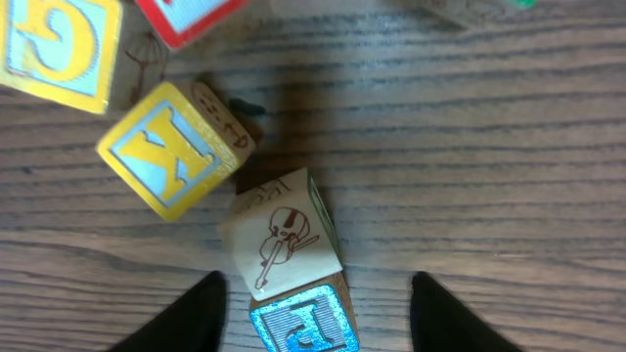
Input: Is the direct distance between the pale block @ (277, 230) and the gripper's fingertips at most 4 cm?
Output: Yes.
Input: in the photo, does the yellow block @ (60, 33) have to go down or up to get to the pale block @ (277, 230)?
Output: Down.
Input: Which way along the image's horizontal axis does the small wooden block @ (179, 145) need to go to meet the yellow block @ (60, 33)? Reply with left or right.
Output: Left.
Input: For the yellow block @ (60, 33) to reach the small wooden block @ (179, 145), which vertical direction in the image does it need to move?
Output: Down.
